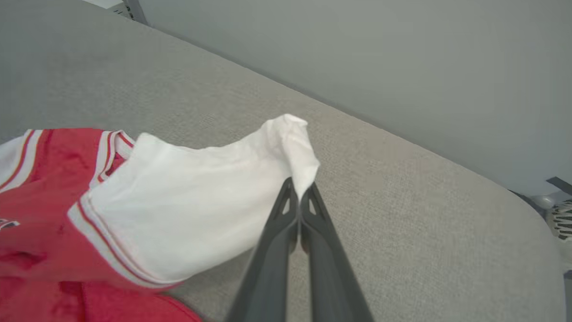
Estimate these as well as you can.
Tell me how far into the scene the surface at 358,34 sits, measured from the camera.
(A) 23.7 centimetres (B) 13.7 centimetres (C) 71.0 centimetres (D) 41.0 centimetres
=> D
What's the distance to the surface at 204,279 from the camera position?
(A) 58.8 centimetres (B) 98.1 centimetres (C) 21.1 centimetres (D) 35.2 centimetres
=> C
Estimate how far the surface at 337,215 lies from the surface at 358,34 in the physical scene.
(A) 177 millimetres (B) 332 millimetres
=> B
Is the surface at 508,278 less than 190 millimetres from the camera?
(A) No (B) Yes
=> A
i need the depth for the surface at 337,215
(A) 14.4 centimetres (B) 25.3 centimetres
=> B
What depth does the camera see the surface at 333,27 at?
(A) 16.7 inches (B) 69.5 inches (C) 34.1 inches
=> A
